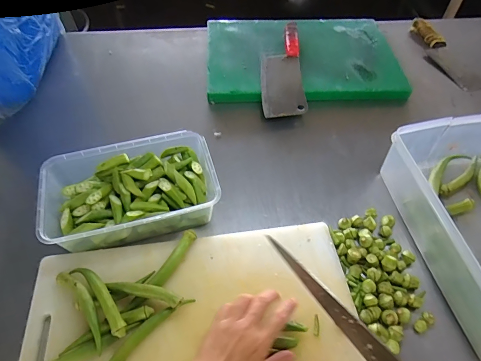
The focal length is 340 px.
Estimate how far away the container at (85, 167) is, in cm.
53.6
